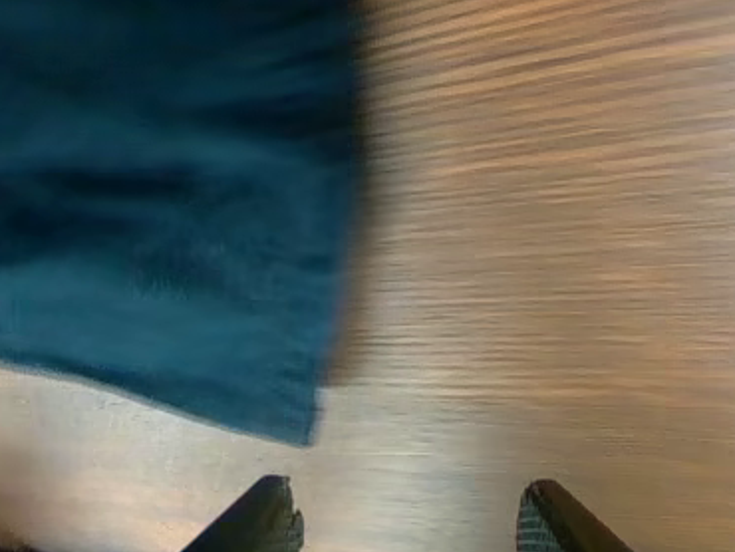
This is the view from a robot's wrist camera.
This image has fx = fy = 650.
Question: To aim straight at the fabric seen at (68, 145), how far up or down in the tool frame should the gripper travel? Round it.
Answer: 4 cm up

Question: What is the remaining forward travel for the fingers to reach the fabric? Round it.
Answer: 6 cm

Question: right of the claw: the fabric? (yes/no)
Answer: no

